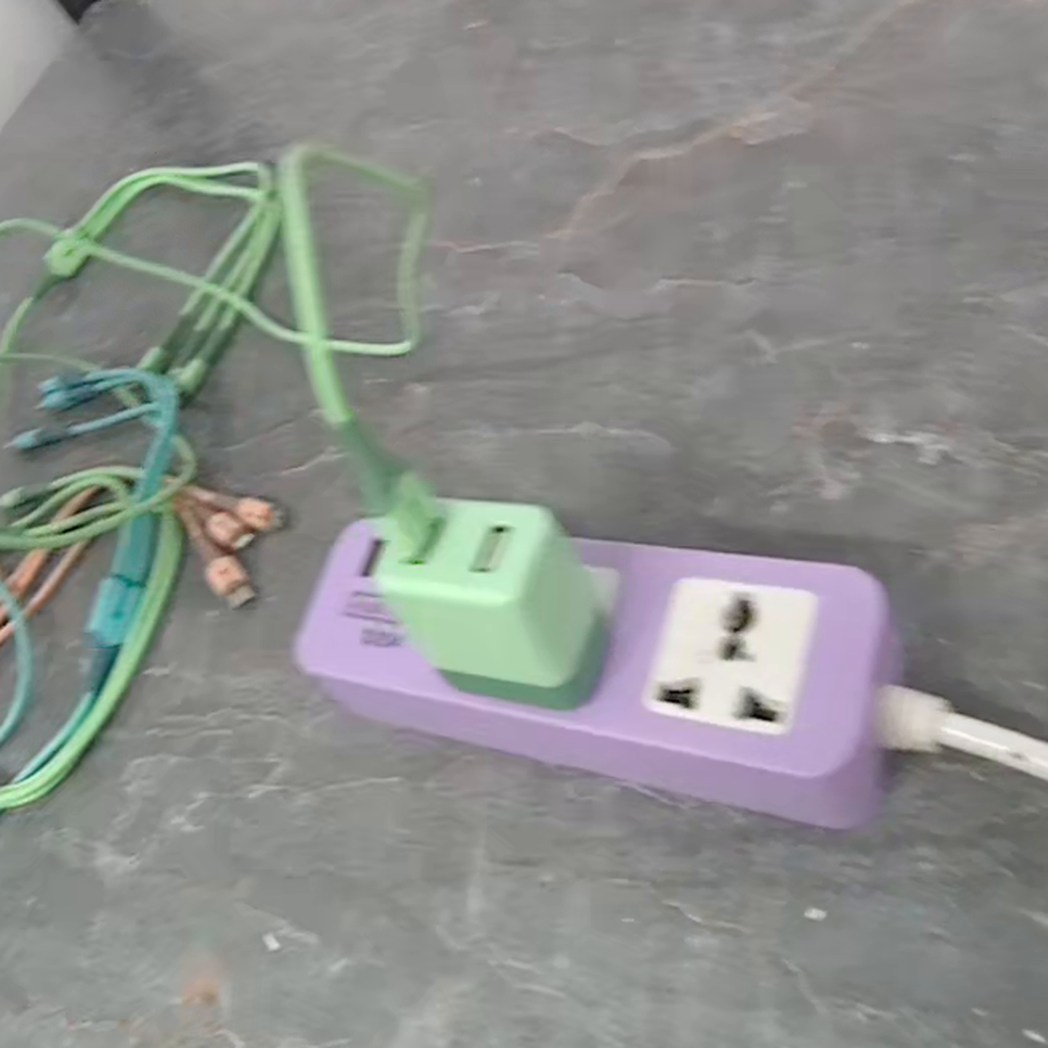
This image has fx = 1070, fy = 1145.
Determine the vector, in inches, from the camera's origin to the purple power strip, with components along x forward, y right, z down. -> [9.1, 2.9, 1.8]
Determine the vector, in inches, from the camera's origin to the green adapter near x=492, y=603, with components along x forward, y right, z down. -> [9.1, 0.3, 0.4]
